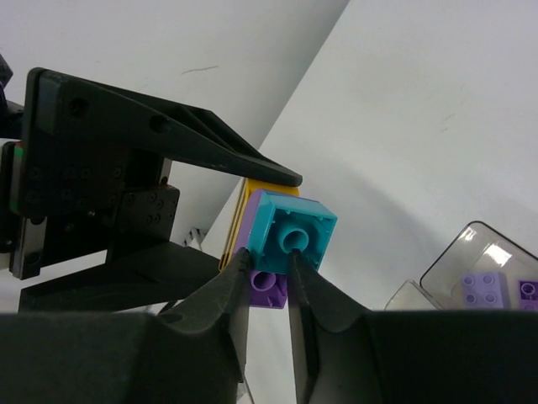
For alignment with the purple block at pixel column 484, row 288, the direction of travel is right.
Along where the gripper points, the separation between its tips and the purple block at pixel column 484, row 288 is 5.4 centimeters.
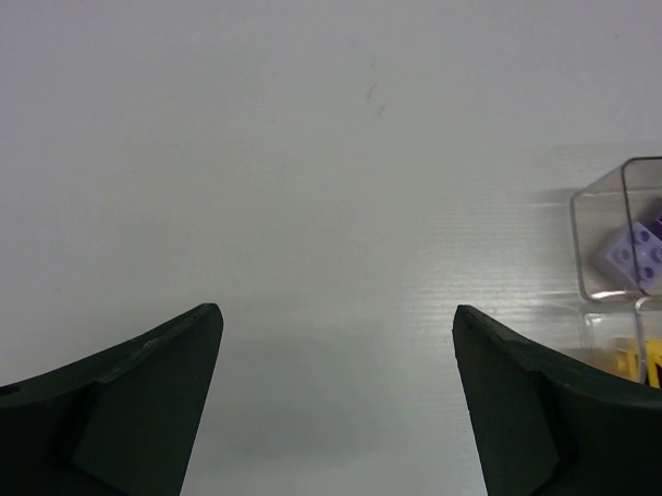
For alignment with the purple block at pixel column 613, row 260, the direction of travel is right.
Along where the gripper points, the separation between its tips and the purple block at pixel column 613, row 260 is 8.7 centimeters.
